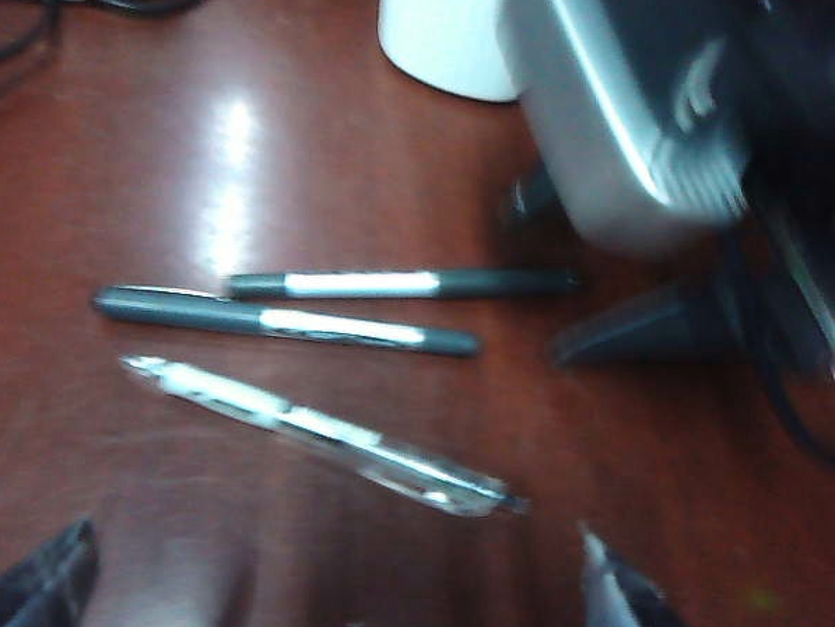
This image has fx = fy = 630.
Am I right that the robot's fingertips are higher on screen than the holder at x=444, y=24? No.
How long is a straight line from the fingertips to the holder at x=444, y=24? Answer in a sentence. The holder at x=444, y=24 is 9.5 inches away.
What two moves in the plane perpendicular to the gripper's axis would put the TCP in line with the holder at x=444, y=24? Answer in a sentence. You'd move 1.0 inches right and 1.9 inches up.
